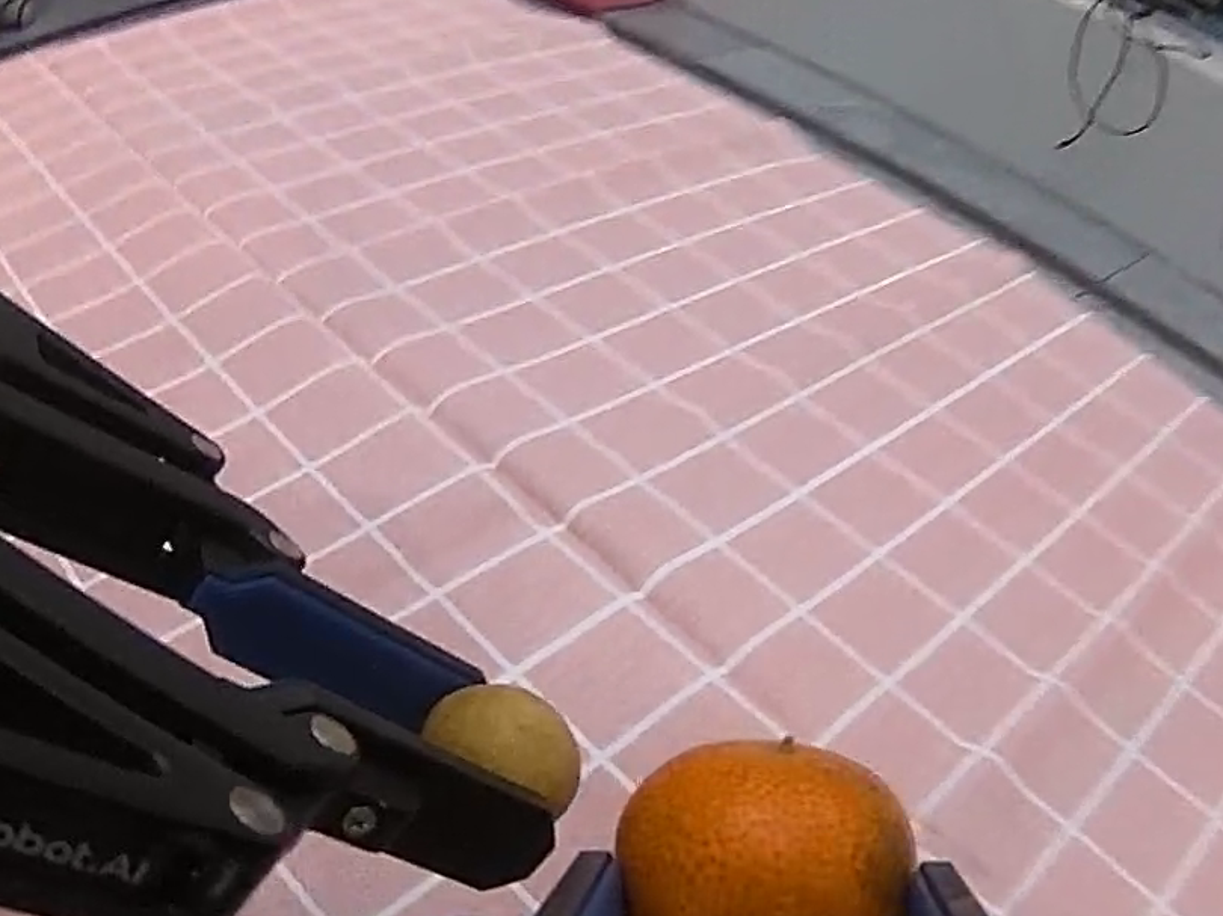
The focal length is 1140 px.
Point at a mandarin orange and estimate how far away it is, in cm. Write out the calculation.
Pixel: (767, 874)
Edges: (622, 878), (915, 867)
Apparent span = sqrt((915 - 622)^2 + (878 - 867)^2) = 293 px
Physical span ≈ 3.8 cm
Distance from the camera = focal length * physical span / apparent span = 1140 * 3.8 / 293 = 14.8 cm
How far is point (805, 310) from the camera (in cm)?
50.3
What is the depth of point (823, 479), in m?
0.424
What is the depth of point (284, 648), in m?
0.167
